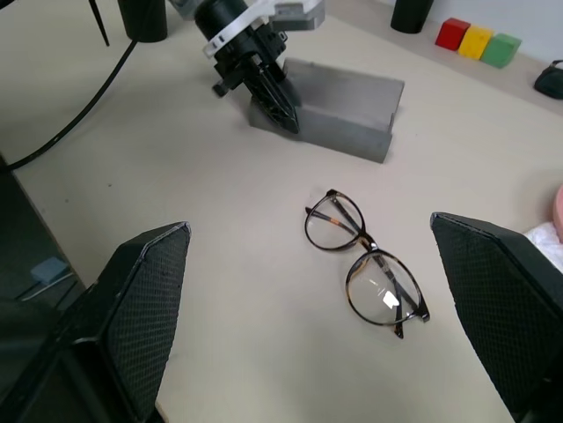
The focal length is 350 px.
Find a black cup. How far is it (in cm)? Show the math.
Pixel: (407, 19)
Endpoints: (392, 16), (427, 16)
Size in the image = 427 − 392 = 35 px
Physical size ≈ 6.1 cm
Depth = focal length × physical size / size in the image = 350 × 6.1 / 35 = 61.0 cm
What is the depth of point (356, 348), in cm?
22.7
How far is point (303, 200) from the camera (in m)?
0.317
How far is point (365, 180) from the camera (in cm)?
34.3
